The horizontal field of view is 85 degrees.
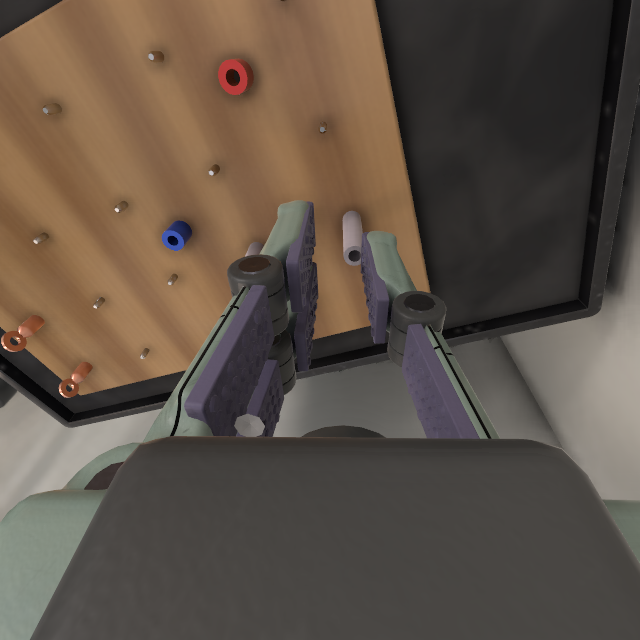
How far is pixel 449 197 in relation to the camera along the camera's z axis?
0.195 meters

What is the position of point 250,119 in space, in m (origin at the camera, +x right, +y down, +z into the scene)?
(-0.034, -0.098, 0.168)

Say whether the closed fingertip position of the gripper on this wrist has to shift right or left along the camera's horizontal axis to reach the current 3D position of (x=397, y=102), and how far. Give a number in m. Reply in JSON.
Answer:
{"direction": "right", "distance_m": 0.031}

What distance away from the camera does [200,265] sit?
22.0cm

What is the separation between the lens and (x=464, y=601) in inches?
0.64

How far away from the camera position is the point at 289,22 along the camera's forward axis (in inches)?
5.73

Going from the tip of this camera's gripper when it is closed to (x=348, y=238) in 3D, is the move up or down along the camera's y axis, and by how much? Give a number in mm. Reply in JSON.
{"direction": "up", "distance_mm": 22}

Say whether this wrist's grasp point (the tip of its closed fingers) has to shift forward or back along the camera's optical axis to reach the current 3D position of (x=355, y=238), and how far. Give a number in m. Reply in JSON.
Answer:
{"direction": "forward", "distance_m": 0.035}

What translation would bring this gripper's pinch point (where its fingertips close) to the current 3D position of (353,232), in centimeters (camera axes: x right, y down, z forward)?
(0.9, -2.6, 4.0)

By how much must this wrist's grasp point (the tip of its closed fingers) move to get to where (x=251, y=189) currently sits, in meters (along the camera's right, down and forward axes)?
(-0.045, -0.054, 0.058)

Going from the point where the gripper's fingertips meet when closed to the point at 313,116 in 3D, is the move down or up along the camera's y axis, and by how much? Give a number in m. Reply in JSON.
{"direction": "up", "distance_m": 0.081}

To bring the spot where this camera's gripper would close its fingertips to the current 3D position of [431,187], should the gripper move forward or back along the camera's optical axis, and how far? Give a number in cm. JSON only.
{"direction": "forward", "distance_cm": 6.1}

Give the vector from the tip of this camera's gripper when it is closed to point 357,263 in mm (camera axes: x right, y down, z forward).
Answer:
(11, -10, 34)

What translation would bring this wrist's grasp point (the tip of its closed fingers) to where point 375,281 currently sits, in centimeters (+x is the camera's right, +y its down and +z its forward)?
(1.0, 0.5, -2.2)

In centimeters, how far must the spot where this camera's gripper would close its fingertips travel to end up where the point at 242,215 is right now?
9.5

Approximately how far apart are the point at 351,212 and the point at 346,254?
0.138 feet

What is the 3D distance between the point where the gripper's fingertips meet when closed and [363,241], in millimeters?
18

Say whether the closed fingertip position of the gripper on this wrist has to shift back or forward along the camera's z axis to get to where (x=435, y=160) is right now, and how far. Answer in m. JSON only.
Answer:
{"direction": "forward", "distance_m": 0.052}
